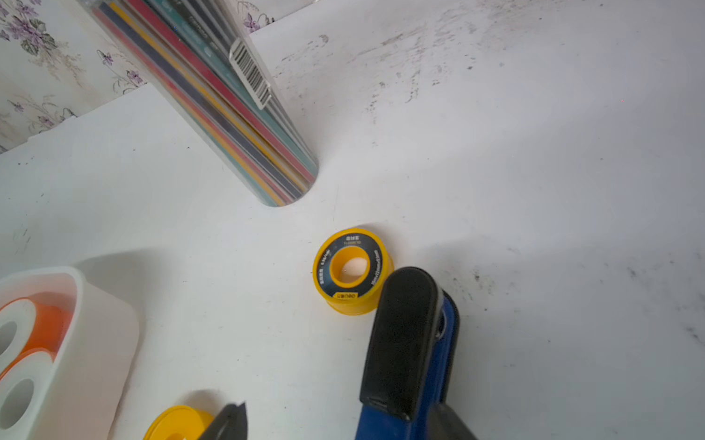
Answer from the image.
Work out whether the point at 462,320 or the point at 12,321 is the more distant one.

The point at 12,321, I'd say.

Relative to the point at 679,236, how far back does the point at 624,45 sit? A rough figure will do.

By about 8 centimetres.

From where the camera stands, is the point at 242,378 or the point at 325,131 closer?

The point at 242,378.

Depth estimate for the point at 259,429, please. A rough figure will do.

Close to 19 centimetres.

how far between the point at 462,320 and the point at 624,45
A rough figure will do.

Close to 24 centimetres.

